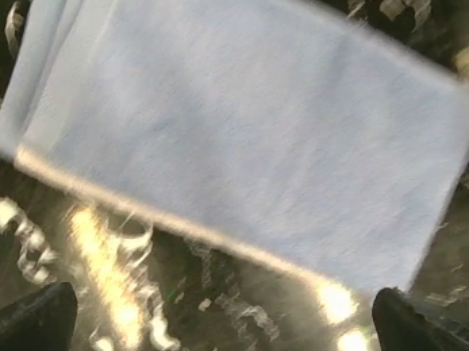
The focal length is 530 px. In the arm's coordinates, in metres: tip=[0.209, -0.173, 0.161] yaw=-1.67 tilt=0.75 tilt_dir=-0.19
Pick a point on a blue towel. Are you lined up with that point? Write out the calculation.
Blue towel: pixel (185, 93)
Spot straight below the gripper: (206, 238)
Gap right in the picture ~ -0.011 m
Gap up in the picture ~ 0.077 m
Picture right, in the arm's axes = (cos(yaw), sin(yaw)) = (cos(-1.67), sin(-1.67)) = (-0.099, -0.995)
Picture up, in the arm's axes = (-sin(yaw), cos(yaw)) = (0.995, -0.099)
Move = gap right * picture right + gap up * picture up = -0.011 * (-0.099, -0.995) + 0.077 * (0.995, -0.099) = (0.078, 0.003) m
Goal = tip + move = (0.209, -0.173) + (0.078, 0.003) = (0.287, -0.170) m
Length of the move = sqrt(0.078**2 + 0.003**2) = 0.078 m
Lined up (within 0.02 m)? 0.078 >= 0.02, so no
